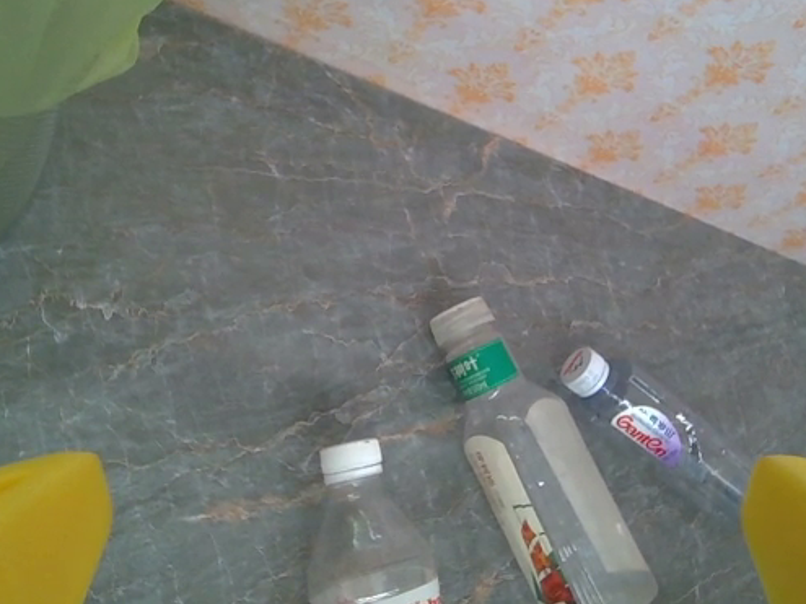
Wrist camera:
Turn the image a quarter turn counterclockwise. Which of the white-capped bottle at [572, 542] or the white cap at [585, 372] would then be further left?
The white cap
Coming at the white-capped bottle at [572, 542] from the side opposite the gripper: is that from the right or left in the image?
Right
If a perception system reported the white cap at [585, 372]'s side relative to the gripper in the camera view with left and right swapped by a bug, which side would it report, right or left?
Left
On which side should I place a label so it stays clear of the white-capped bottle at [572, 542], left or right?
Left
